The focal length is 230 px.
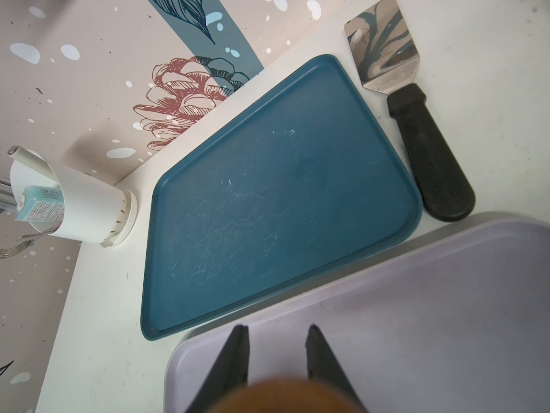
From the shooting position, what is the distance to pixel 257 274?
0.861ft

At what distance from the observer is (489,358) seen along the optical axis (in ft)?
0.49

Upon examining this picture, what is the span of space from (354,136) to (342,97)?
6.0cm

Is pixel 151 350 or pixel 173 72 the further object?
pixel 173 72

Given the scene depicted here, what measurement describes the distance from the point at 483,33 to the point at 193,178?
0.40 meters

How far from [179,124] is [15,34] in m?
0.25

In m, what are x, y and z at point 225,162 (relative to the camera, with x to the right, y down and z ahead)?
(-0.077, -0.064, 0.363)

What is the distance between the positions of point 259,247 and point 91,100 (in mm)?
423

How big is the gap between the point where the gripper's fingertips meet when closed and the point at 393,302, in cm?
13.4

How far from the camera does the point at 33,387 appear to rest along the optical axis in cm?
48.5

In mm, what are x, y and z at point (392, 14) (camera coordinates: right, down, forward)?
(149, -226, 291)

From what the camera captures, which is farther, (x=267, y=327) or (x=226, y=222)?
(x=226, y=222)

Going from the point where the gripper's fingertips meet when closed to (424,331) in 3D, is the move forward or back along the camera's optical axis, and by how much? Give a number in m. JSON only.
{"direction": "forward", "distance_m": 0.075}

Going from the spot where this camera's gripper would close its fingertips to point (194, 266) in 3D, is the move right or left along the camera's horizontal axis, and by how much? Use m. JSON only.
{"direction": "left", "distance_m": 0.111}

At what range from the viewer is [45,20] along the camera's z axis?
13.00 inches

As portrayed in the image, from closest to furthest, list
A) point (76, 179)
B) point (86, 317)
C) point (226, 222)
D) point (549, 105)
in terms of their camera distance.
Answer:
point (549, 105)
point (226, 222)
point (76, 179)
point (86, 317)

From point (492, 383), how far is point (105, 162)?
68.8 cm

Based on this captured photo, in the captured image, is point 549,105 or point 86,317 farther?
point 86,317

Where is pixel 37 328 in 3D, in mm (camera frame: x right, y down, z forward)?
(-530, 253, 518)

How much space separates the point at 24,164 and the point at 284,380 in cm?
46.5

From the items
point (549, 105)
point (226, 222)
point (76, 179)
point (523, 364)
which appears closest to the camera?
point (523, 364)

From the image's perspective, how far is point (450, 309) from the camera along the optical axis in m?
0.17

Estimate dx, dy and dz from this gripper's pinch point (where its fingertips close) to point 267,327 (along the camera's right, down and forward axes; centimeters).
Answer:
(-0.8, 6.4, 14.0)

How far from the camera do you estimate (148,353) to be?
0.32m

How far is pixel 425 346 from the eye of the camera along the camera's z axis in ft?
0.55

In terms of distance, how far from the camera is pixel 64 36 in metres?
0.35

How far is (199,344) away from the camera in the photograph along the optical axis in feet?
0.90
